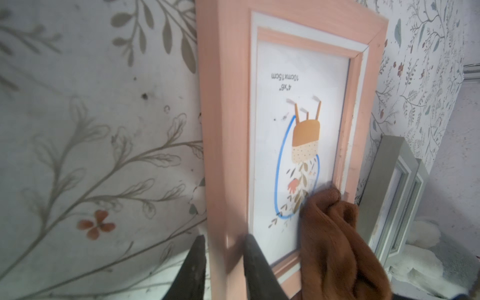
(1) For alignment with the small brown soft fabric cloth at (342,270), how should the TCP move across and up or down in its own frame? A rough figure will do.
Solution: right 8 cm, then down 4 cm
